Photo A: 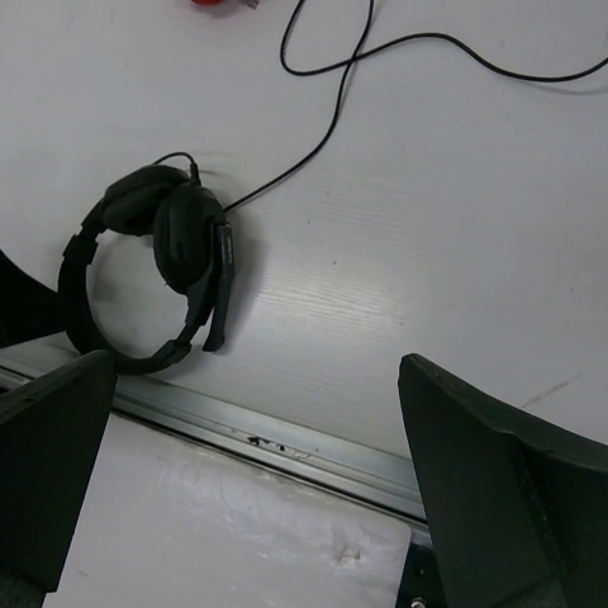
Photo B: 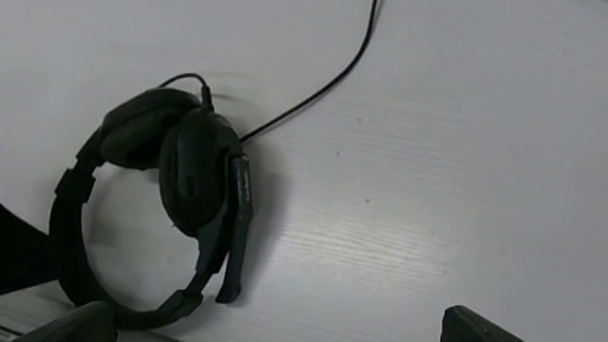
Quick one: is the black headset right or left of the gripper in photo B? left
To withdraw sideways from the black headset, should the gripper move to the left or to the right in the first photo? right
